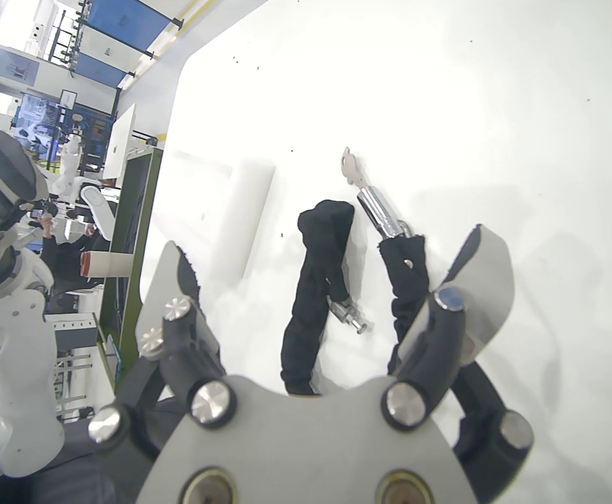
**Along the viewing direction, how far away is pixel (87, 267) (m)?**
0.711

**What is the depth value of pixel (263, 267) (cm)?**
32.0

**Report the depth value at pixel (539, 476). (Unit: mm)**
137

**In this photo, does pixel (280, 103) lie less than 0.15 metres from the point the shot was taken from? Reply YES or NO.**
NO.

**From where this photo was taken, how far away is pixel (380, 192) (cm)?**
21.9

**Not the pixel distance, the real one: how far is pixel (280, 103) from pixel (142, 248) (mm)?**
615

